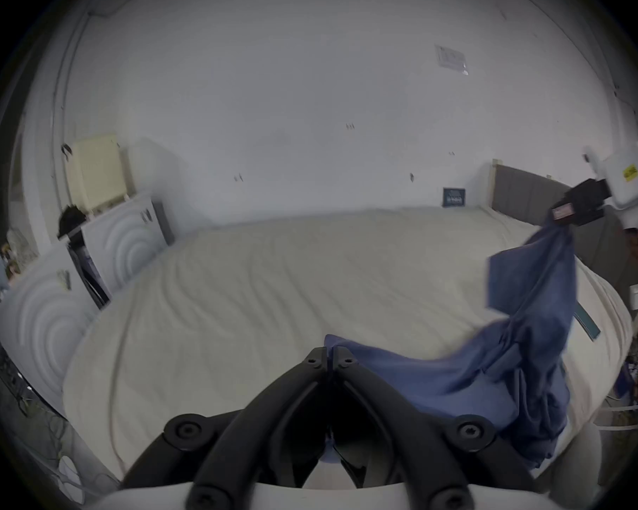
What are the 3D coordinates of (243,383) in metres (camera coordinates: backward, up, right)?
(-0.290, -0.225, -0.135)

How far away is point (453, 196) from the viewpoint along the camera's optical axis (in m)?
1.036

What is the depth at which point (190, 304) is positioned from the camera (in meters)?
0.484

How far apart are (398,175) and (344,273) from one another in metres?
0.777

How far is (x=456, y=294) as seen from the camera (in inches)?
16.13

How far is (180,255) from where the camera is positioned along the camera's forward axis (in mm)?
789

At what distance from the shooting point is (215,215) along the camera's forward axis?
1.140m

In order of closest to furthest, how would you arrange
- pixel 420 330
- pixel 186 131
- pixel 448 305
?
pixel 420 330 → pixel 448 305 → pixel 186 131

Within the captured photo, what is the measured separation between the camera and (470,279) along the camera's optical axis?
0.443m

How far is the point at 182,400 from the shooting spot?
9.73 inches

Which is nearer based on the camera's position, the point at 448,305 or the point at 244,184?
the point at 448,305

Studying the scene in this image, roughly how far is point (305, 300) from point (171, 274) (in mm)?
566

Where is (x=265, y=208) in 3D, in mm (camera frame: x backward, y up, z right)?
(-1116, 268, -311)

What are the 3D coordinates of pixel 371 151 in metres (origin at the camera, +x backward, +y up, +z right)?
(-0.958, 0.552, 0.276)

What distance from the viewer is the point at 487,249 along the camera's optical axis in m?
0.550

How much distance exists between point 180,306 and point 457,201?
4.858 ft

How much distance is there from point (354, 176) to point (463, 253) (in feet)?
2.260

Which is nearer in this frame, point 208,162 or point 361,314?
point 361,314

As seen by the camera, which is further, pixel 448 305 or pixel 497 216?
pixel 497 216

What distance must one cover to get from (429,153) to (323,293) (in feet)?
3.334

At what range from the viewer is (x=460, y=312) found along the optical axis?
361 mm

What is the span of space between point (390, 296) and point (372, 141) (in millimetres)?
861

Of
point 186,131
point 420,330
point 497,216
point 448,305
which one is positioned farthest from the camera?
point 186,131
